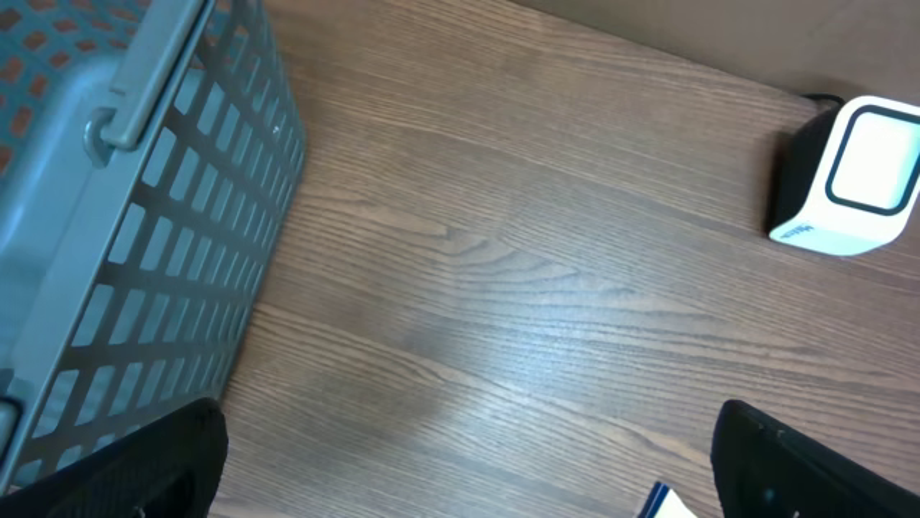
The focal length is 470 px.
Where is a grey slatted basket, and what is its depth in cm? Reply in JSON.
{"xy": [130, 246], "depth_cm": 20.3}
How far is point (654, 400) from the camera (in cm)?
43.0
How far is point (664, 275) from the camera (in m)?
0.45
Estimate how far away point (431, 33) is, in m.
0.49
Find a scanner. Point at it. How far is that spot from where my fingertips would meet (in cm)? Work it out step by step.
Where the fingertips would meet: pixel (457, 426), depth ≈ 9.5 cm
Scanner: pixel (848, 182), depth ≈ 40.0 cm
Ahead = object depth - fingertip depth = 40.0 - 9.5 = 30.5 cm
Right of the fingertips ≈ 33.6 cm
Down from the fingertips ≈ -10.2 cm
Distance = √(ahead² + right² + down²) = √(30.5² + 33.6² + (-10.2)²) = 46.5 cm
